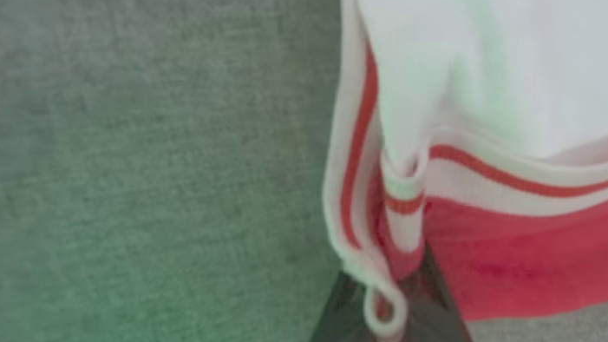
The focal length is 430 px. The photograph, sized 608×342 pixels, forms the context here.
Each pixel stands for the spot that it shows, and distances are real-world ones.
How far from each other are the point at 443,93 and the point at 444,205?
0.025m

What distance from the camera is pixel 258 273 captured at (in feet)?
0.320

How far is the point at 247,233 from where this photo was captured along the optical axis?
95 millimetres

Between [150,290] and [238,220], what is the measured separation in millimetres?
24

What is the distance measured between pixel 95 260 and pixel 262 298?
0.114ft

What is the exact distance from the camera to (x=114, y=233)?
3.80 inches

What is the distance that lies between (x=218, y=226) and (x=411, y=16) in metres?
0.058

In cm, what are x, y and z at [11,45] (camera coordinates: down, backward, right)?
(-2.3, -9.0, -5.4)

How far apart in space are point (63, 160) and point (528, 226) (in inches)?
3.97

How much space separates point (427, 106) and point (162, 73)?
0.052m

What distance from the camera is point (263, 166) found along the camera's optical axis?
92 millimetres

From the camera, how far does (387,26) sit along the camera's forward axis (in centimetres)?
8.0

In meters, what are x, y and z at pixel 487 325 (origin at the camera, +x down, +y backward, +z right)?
(0.041, -0.104, 0.047)

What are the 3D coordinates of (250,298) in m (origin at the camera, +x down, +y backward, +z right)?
(0.028, -0.099, -0.012)

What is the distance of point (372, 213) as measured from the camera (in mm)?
87

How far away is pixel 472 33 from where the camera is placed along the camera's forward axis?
0.262 feet

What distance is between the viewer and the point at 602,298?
0.102 meters

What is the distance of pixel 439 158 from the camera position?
8.6cm
